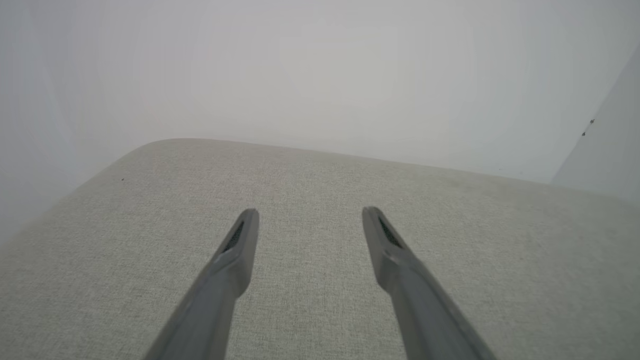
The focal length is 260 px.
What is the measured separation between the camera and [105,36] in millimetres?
526

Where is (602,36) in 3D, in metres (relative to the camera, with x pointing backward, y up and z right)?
(-0.564, 0.323, 0.639)

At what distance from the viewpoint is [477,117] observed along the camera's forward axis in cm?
65.4

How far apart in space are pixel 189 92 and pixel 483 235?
24.82 inches

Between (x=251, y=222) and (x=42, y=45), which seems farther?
(x=42, y=45)

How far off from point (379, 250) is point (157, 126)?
71.0 centimetres

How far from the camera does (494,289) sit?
260 millimetres

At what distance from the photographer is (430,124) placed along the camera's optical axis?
2.157 feet

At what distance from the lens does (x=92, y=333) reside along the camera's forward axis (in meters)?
0.18

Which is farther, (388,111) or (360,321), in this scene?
(388,111)

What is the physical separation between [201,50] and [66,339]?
548 mm

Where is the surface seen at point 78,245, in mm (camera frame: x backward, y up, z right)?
(-249, -66, -242)

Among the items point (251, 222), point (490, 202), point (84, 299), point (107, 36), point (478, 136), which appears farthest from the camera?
point (478, 136)

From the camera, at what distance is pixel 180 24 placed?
0.52m

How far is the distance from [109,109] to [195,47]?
278 mm

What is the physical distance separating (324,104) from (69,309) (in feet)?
1.81

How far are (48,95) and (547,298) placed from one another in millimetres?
996

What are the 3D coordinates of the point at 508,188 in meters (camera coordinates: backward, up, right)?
(-0.464, -0.014, 0.330)

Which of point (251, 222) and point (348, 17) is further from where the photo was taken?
point (348, 17)

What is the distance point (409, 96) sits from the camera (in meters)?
0.62

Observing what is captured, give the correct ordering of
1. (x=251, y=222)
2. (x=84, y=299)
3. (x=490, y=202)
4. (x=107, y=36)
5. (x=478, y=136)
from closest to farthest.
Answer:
(x=251, y=222) → (x=84, y=299) → (x=490, y=202) → (x=107, y=36) → (x=478, y=136)

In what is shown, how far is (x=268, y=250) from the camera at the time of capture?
266mm

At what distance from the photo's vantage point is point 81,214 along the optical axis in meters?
0.29
